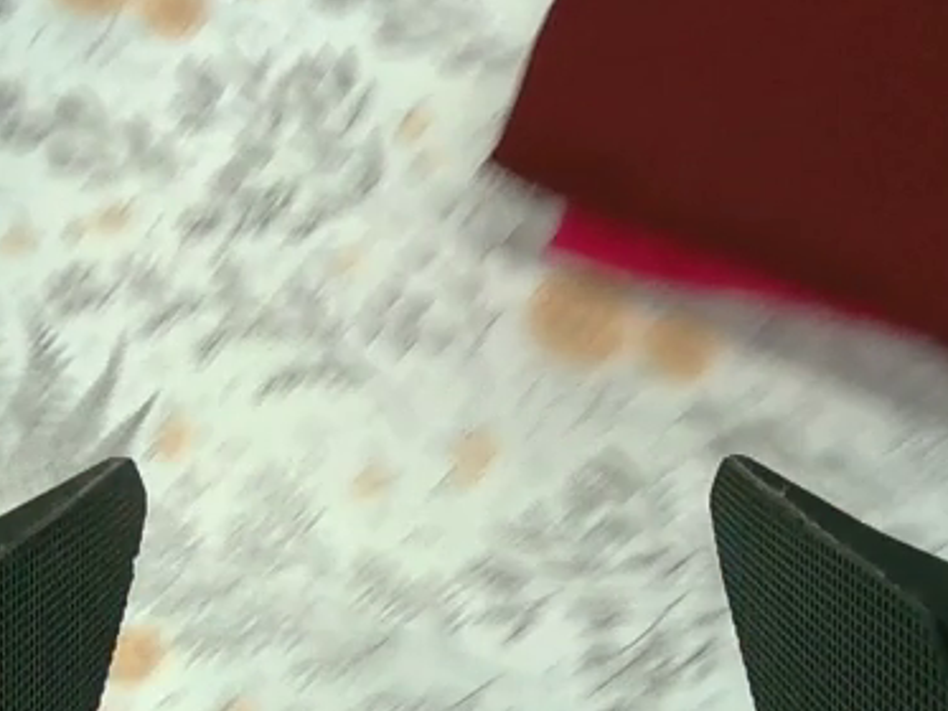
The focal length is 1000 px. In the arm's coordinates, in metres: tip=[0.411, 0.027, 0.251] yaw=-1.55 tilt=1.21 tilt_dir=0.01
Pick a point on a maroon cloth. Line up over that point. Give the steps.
Maroon cloth: at (918, 72)
Where the gripper would land: (423, 609)
Error right in the picture ~ 0.181 m
Error up in the picture ~ 0.186 m
Picture right, in the arm's axes = (cos(yaw), sin(yaw)) = (cos(-1.55), sin(-1.55)) = (0.021, -1.000)
Picture up, in the arm's axes = (-sin(yaw), cos(yaw)) = (1.000, 0.021)
Move = error right * picture right + error up * picture up = 0.181 * (0.021, -1.000) + 0.186 * (1.000, 0.021) = (0.190, -0.177) m
New position = tip + move = (0.411, 0.027) + (0.190, -0.177) = (0.601, -0.150) m
Distance to move = sqrt(0.190**2 + (-0.177)**2) = 0.260 m
Lined up before the move (within 0.02 m)? 0.260 >= 0.02, so no
